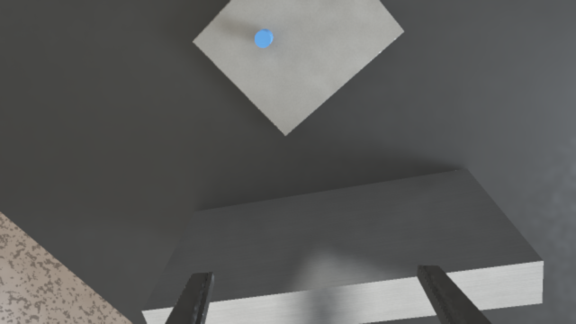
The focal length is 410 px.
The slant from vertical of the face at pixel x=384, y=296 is 90°.
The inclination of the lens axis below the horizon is 66°.
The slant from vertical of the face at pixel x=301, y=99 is 90°.
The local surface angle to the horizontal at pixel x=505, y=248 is 90°.
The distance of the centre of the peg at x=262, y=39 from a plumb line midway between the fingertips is 66 millimeters.
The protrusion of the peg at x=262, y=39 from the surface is 10 millimeters.
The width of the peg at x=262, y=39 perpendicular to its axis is 8 millimeters.
